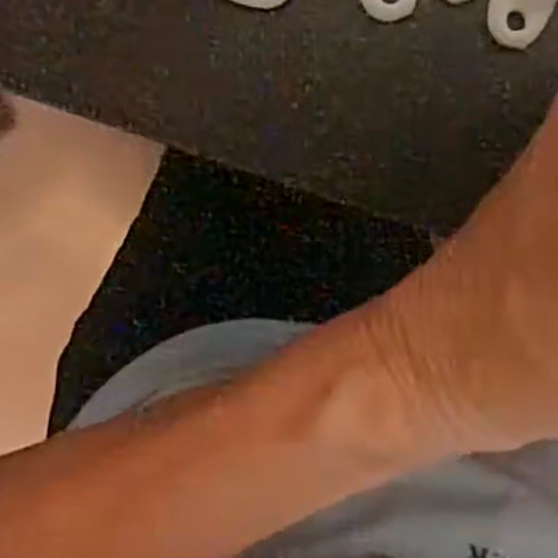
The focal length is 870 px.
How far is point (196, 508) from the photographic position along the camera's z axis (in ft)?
0.77

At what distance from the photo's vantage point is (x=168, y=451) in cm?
24.3

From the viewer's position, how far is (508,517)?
28.5cm

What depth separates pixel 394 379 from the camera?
18.3 cm

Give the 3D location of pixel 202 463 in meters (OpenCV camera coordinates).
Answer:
(-0.020, 0.050, 0.241)

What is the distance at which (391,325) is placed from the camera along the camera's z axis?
0.19 m

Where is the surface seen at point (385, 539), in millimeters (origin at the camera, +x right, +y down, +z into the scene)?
(35, 84, 280)

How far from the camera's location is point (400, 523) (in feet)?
0.93

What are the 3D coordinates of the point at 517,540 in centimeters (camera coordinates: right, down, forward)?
(7.9, 8.7, 28.2)

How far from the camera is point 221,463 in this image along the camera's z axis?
24.0 centimetres

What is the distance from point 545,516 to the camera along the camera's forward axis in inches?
11.58

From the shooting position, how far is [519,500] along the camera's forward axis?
0.957 ft
